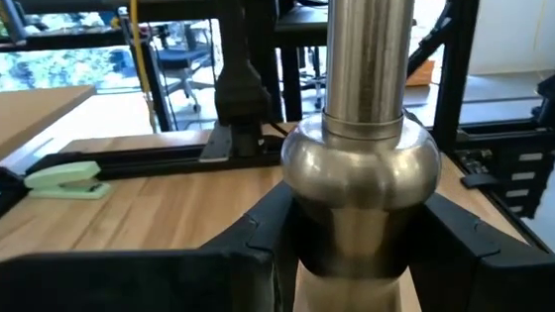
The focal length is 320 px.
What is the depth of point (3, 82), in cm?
273.5
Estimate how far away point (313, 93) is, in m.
3.188
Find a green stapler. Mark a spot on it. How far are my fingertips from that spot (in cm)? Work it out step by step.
Where the fingertips would meet: pixel (343, 192), depth: about 11.0 cm
Green stapler: pixel (65, 181), depth: about 52.1 cm
Forward = object depth - fingertip depth = 52.1 - 11.0 = 41.1 cm
Right of the fingertips: about -41.8 cm
Down from the fingertips: about 5.5 cm
Total distance = sqrt(forward^2 + right^2 + down^2) = sqrt(41.1^2 + (-41.8)^2 + 5.5^2) = 58.9 cm
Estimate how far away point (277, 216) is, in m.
0.075
